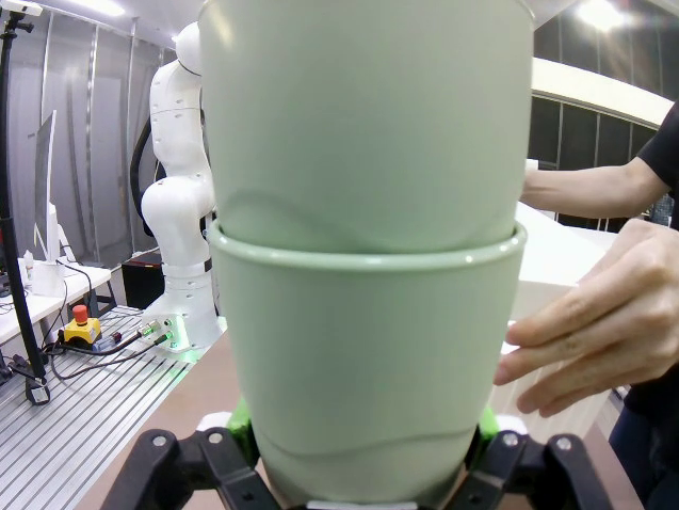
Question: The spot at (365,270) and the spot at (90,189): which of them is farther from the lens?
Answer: The spot at (90,189)

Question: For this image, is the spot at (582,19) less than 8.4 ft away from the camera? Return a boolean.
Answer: False

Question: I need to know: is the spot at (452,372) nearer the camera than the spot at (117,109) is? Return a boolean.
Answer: True

